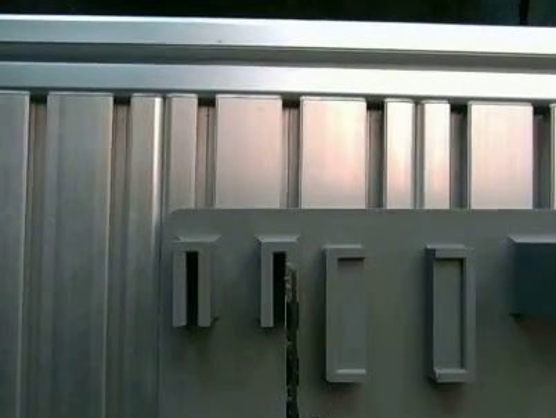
Question: depth of the surface at <538, 136>
Answer: 26.8 cm

Question: From the camera's point of view, is the surface at <476, 386> more than 50 cm away?
Answer: No

Question: I'm checking: the surface at <461, 188> further than 10 cm from the camera?
Answer: Yes

Question: Give me the depth of the surface at <118, 248>.
Answer: 25.0 cm

